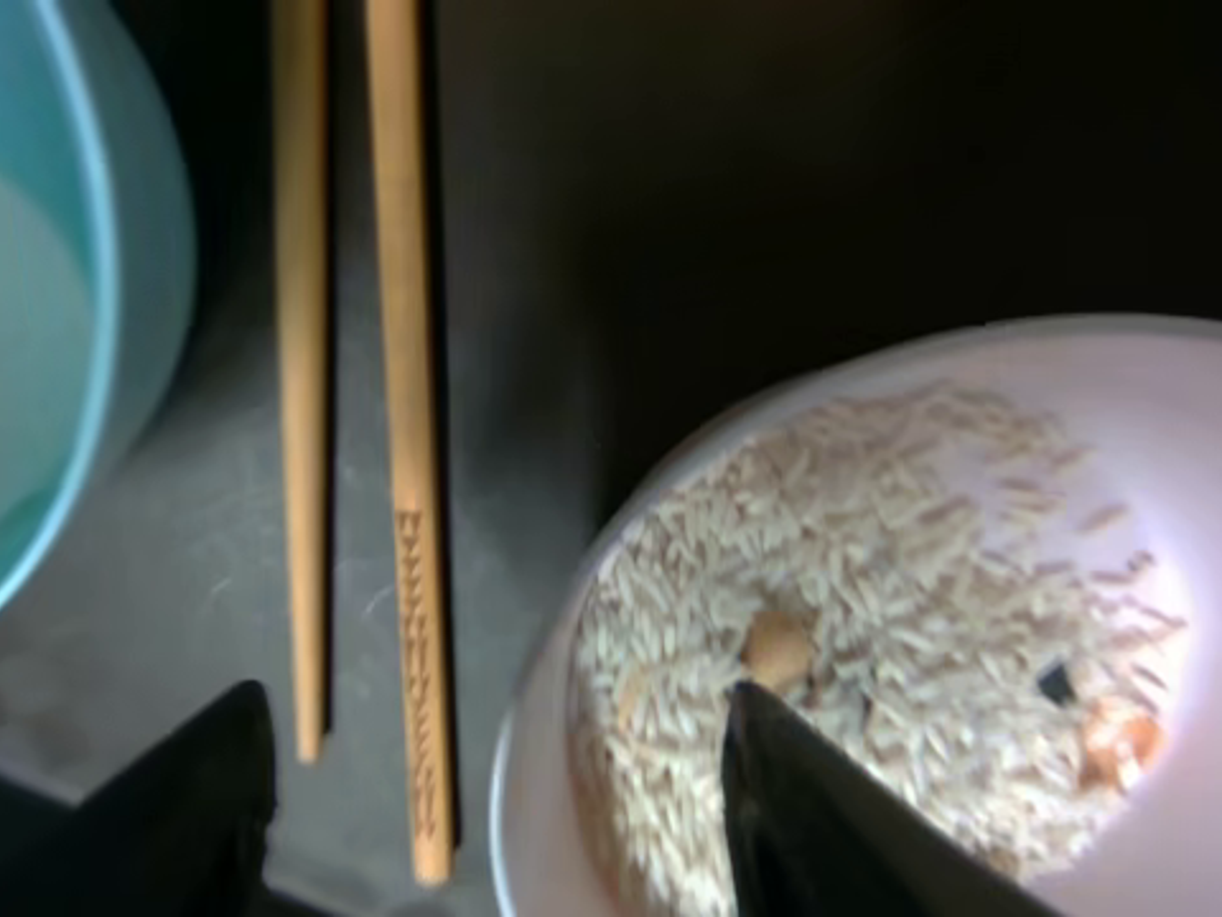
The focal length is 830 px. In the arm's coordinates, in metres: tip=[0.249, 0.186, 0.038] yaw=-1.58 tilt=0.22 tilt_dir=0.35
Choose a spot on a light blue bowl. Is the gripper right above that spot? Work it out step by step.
Light blue bowl: pixel (1, 77)
Going straight down, the gripper lands at: (511, 594)
Error right in the picture ≈ -0.077 m
Error up in the picture ≈ 0.083 m
Picture right, in the arm's axes = (cos(yaw), sin(yaw)) = (cos(-1.58), sin(-1.58)) = (-0.009, -1.000)
Picture up, in the arm's axes = (-sin(yaw), cos(yaw)) = (1.000, -0.009)
Move = error right × picture right + error up × picture up = -0.077 × (-0.009, -1.000) + 0.083 × (1.000, -0.009) = (0.084, 0.076) m
Goal = tip + move = (0.249, 0.186) + (0.084, 0.076) = (0.333, 0.262) m
Length of the move = √(0.084² + 0.076²) = 0.113 m
Lined up (within 0.02 m)? 0.113 ≥ 0.02, so no
